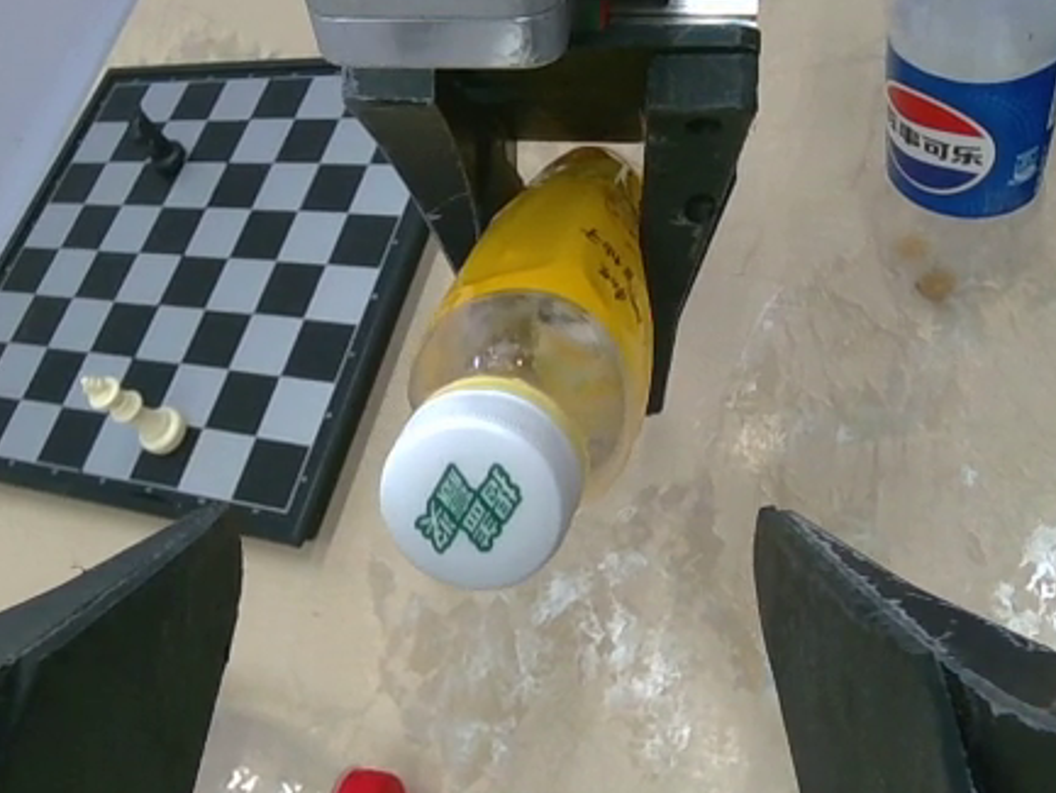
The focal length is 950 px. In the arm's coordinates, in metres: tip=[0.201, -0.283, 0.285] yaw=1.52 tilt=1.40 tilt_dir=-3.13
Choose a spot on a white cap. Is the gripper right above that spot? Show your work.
White cap: pixel (486, 474)
Going straight down, the gripper lands at: (494, 535)
Offset right in the image ≈ 0.003 m
Offset up in the image ≈ 0.004 m
Image right, in the arm's axes = (cos(yaw), sin(yaw)) = (cos(1.52), sin(1.52)) = (0.051, 0.999)
Image up, in the arm's axes = (-sin(yaw), cos(yaw)) = (-0.999, 0.051)
Move = offset right * image right + offset up * image up = 0.003 * (0.051, 0.999) + 0.004 * (-0.999, 0.051) = (-0.004, 0.003) m
Target = tip + move = (0.201, -0.283) + (-0.004, 0.003) = (0.197, -0.280) m
Distance to move = sqrt((-0.004)^2 + 0.003^2) = 0.005 m
Lined up (within 0.02 m)? 0.005 < 0.02, so yes
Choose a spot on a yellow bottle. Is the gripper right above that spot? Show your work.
Yellow bottle: pixel (528, 389)
Going straight down, the gripper lands at: (494, 535)
Offset right in the image ≈ 0.009 m
Offset up in the image ≈ 0.019 m
Image right, in the arm's axes = (cos(yaw), sin(yaw)) = (cos(1.52), sin(1.52)) = (0.051, 0.999)
Image up, in the arm's axes = (-sin(yaw), cos(yaw)) = (-0.999, 0.051)
Move = offset right * image right + offset up * image up = 0.009 * (0.051, 0.999) + 0.019 * (-0.999, 0.051) = (-0.019, 0.010) m
Target = tip + move = (0.201, -0.283) + (-0.019, 0.010) = (0.182, -0.273) m
Distance to move = sqrt((-0.019)^2 + 0.010^2) = 0.021 m
Lined up (within 0.02 m)? 0.021 >= 0.02, so no
